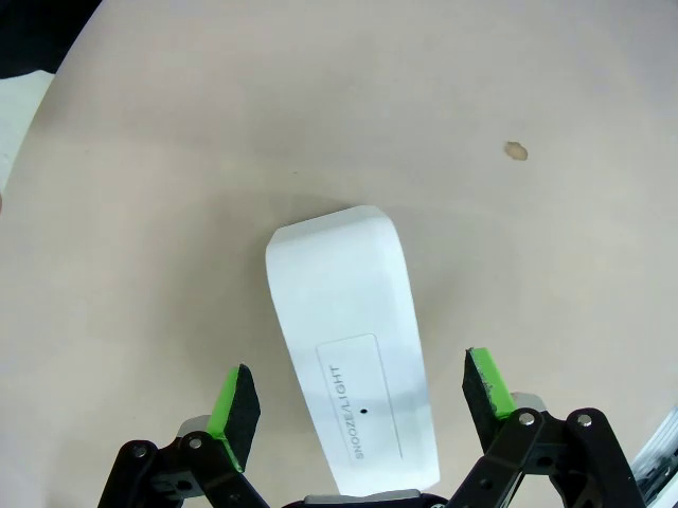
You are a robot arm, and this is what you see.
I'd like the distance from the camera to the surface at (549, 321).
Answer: 22.2 cm
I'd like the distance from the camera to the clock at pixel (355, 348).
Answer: 13.3 cm
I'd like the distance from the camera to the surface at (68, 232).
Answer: 17.8 cm
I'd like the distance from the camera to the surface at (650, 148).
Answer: 20.0 cm
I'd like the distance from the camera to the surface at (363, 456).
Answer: 14.7 cm
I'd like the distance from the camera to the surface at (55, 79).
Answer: 15.6 cm
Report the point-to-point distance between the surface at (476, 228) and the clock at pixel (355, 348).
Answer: 10.9 cm
